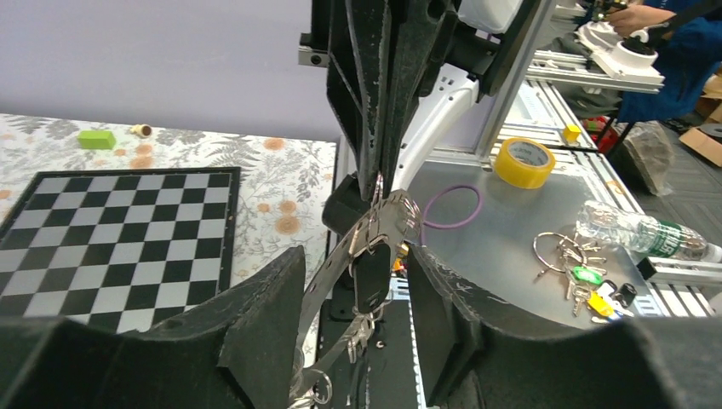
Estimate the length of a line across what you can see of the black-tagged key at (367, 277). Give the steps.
Real size ≈ 1.9 cm
Edge pixels: (353, 277), (390, 277)
Apparent size = 390 - 353 = 37 px
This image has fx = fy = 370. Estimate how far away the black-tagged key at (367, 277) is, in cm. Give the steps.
Depth = focal length · real size / apparent size = 370 · 1.9 / 37 = 19.0 cm
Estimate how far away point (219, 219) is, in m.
0.557
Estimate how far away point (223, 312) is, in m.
0.079
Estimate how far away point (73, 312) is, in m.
0.433
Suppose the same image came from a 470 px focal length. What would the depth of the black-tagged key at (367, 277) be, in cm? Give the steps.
Depth = focal length · real size / apparent size = 470 · 1.9 / 37 = 24.1 cm
